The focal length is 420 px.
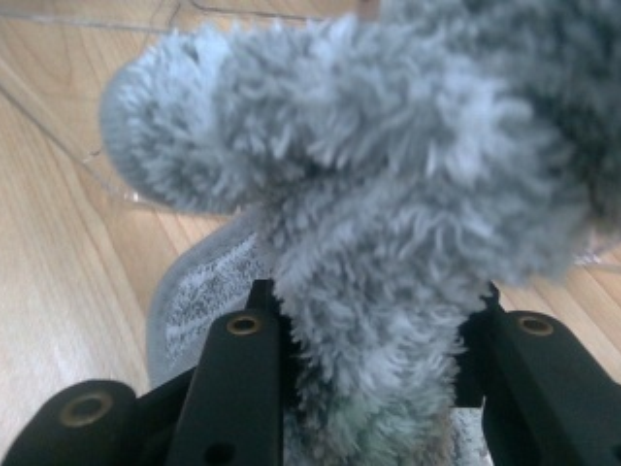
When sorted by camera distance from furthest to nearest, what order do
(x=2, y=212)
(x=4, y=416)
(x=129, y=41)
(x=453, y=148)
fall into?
(x=129, y=41) > (x=2, y=212) > (x=4, y=416) > (x=453, y=148)

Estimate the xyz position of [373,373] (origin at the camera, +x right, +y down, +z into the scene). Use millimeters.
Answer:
(11, 24, 71)

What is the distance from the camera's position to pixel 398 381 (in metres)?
0.072

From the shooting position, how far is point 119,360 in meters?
0.131

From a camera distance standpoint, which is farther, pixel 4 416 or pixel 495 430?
pixel 4 416

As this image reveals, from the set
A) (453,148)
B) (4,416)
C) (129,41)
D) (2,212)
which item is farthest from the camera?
(129,41)

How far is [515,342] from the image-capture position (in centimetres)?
6.5

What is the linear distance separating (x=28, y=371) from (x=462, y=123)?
0.142 metres

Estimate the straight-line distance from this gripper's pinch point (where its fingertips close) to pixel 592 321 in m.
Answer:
0.082

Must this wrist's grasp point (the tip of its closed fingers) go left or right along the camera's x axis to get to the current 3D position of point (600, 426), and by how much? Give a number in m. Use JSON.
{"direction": "right", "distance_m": 0.022}

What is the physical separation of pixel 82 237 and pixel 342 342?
11.4 cm

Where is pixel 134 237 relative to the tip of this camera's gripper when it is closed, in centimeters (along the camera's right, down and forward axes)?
(-7.3, -0.5, 3.5)

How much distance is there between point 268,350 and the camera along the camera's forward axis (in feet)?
0.220

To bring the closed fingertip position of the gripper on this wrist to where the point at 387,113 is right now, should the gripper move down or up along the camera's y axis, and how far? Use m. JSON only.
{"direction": "up", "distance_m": 0.023}

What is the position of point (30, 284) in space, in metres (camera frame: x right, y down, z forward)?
(-0.092, 0.017, 0.142)

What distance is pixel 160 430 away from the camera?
6.5 centimetres

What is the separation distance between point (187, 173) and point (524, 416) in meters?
0.062

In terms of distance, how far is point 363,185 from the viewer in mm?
64

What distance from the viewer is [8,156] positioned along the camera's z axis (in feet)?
0.528

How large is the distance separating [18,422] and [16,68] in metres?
0.138

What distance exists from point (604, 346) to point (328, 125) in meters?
0.122

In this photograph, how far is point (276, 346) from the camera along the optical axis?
69 millimetres

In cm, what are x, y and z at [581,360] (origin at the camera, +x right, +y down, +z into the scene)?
(4.0, 1.9, 6.1)

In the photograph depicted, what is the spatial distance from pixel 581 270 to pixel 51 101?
0.207m

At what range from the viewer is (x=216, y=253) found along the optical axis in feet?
0.407

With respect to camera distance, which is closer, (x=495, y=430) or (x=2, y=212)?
(x=495, y=430)

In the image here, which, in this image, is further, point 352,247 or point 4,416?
point 4,416
